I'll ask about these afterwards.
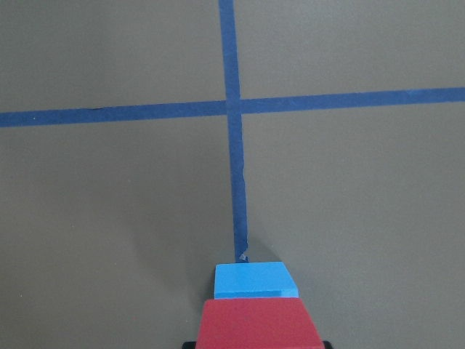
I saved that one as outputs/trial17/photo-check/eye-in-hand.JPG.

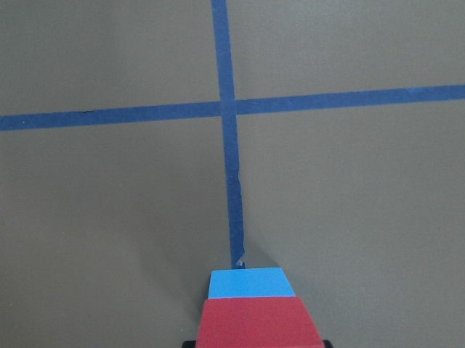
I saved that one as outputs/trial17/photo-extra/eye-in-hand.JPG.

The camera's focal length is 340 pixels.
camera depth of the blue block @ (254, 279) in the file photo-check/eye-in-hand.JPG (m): 0.209
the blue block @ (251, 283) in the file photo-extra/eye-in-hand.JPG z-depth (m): 0.199
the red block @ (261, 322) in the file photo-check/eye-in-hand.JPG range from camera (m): 0.145
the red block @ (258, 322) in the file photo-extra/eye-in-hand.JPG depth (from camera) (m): 0.149
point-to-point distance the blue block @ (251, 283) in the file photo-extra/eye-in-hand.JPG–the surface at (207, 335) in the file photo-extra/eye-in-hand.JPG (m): 0.063
